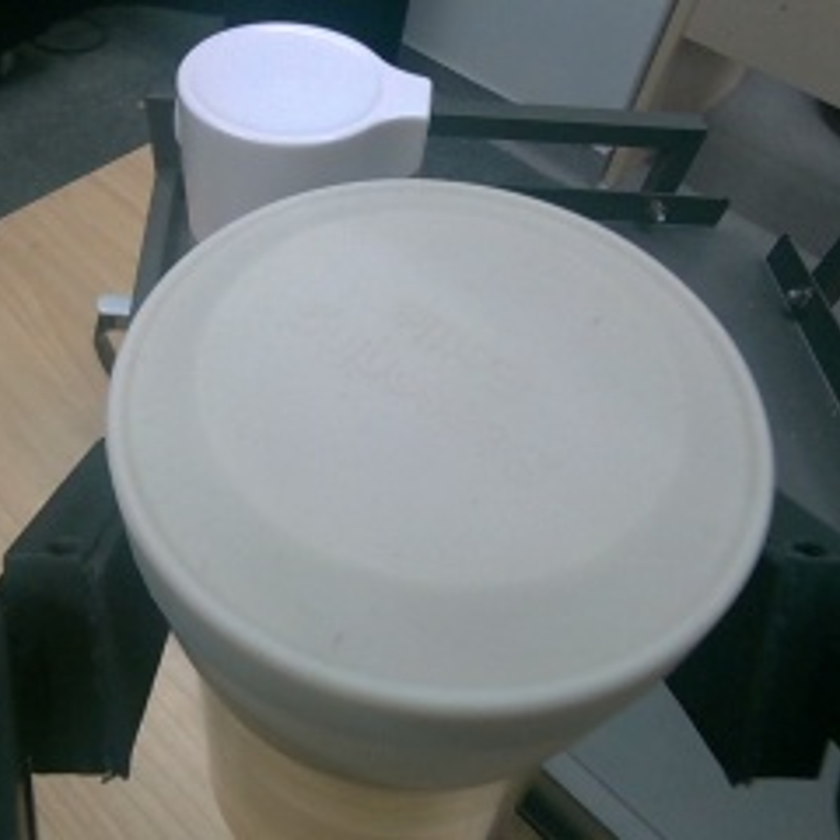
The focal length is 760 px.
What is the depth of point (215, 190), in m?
0.20
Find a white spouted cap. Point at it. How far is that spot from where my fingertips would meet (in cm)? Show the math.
Where the fingertips would meet: pixel (387, 465), depth ≈ 11.2 cm
White spouted cap: pixel (278, 117), depth ≈ 18.3 cm
Ahead = object depth - fingertip depth = 18.3 - 11.2 = 7.1 cm
Right of the fingertips ≈ -2.1 cm
Down from the fingertips ≈ -8.0 cm
Distance = sqrt(ahead^2 + right^2 + down^2) = sqrt(7.1^2 + (-2.1)^2 + (-8.0)^2) = 10.9 cm
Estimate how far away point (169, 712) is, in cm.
32.7
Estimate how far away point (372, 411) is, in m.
0.06
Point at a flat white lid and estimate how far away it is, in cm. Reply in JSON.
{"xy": [435, 435], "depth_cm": 5.5}
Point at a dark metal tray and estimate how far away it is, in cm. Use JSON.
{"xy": [817, 449], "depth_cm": 29.0}
